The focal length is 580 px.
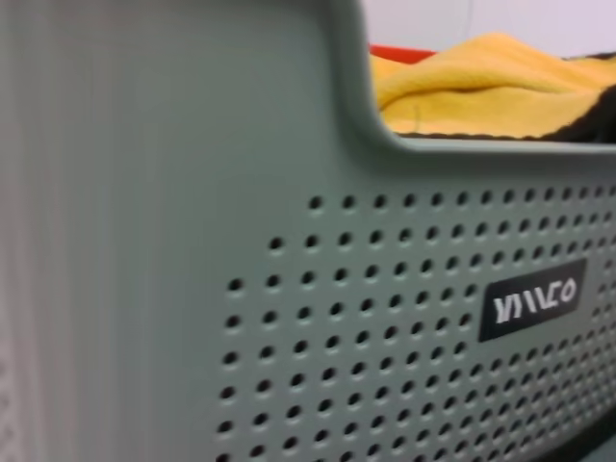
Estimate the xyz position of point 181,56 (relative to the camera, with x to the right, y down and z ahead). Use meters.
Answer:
(-0.024, -0.036, 0.118)

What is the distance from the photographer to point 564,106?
24.4cm

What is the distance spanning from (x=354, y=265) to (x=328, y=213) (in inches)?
0.72

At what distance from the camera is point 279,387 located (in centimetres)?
15.7

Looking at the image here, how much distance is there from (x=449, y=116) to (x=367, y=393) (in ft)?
0.547

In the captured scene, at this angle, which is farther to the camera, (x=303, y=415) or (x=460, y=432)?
(x=460, y=432)

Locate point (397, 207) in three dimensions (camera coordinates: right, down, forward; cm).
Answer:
(2.6, -0.7, 15.8)

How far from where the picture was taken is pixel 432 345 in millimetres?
183

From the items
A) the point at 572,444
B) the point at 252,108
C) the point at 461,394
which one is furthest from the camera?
the point at 572,444

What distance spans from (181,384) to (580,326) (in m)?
0.167

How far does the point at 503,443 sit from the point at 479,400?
0.101ft

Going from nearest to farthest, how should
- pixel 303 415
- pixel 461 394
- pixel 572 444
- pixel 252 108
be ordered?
1. pixel 252 108
2. pixel 303 415
3. pixel 461 394
4. pixel 572 444

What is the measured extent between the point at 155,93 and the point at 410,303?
9.5 cm

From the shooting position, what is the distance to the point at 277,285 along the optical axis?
0.147 meters

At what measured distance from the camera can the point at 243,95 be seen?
0.127 meters

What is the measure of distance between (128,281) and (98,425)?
0.124 ft

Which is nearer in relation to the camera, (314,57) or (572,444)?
(314,57)

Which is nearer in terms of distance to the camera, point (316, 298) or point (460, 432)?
point (316, 298)

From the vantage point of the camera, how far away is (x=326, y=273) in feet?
0.504

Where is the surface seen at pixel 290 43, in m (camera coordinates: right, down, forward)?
(-0.003, -0.042, 0.129)

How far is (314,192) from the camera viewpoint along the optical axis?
14.4 cm

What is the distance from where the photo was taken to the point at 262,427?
0.158 metres

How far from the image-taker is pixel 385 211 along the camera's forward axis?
157mm
